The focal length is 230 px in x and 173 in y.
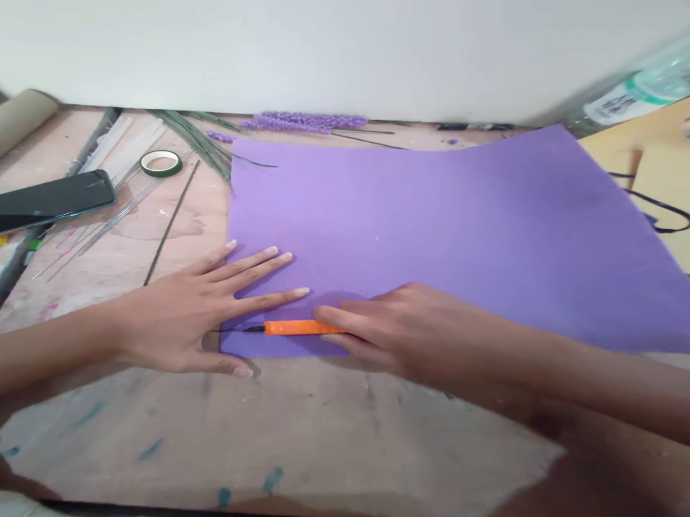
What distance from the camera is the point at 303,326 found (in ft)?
0.643

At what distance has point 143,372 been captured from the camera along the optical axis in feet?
0.501

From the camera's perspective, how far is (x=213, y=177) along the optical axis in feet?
0.876

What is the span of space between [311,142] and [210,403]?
0.439 m

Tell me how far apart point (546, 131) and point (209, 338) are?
0.548m

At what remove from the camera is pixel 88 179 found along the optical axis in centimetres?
18.3

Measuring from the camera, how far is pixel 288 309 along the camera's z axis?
227 mm

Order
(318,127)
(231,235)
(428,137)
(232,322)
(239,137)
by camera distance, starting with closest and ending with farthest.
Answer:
(232,322) < (231,235) < (239,137) < (318,127) < (428,137)

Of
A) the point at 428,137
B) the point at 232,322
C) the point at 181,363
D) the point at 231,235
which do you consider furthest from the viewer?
the point at 428,137

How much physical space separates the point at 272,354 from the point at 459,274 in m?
0.229

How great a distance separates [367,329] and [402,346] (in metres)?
0.024

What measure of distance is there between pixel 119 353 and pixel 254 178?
0.283 meters

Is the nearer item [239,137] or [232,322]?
[232,322]

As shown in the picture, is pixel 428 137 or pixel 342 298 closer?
pixel 342 298

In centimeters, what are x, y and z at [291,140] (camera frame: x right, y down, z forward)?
(-7.9, -24.2, 34.1)

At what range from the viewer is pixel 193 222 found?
0.231 metres

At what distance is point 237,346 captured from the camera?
0.193 metres

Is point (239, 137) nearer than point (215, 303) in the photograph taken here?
No

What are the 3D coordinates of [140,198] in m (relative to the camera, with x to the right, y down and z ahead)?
(-0.249, -0.102, 0.217)

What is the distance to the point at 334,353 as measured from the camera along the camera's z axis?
228 millimetres

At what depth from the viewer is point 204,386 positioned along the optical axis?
6.72 inches

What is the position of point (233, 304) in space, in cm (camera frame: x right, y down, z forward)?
(-9.5, 5.5, 18.4)

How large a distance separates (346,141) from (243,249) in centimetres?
28.6
